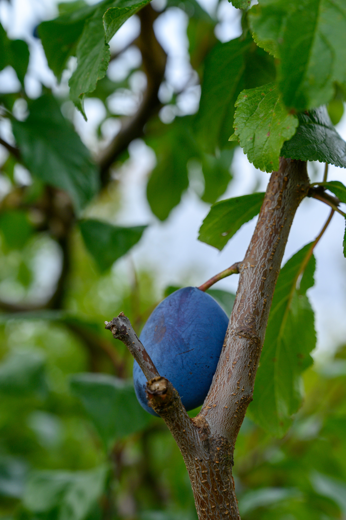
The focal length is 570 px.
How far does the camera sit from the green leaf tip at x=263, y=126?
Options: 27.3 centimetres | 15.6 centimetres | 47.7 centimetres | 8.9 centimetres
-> 15.6 centimetres
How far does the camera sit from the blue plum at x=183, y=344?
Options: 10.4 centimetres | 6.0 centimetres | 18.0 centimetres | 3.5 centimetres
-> 18.0 centimetres
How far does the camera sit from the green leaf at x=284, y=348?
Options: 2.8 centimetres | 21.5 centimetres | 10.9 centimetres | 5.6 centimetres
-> 21.5 centimetres
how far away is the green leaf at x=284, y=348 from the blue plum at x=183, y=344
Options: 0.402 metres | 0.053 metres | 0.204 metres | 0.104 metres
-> 0.053 metres
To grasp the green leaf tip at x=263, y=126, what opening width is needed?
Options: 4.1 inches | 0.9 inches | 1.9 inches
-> 0.9 inches
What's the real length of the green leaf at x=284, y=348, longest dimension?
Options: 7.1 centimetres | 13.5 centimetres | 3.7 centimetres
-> 7.1 centimetres
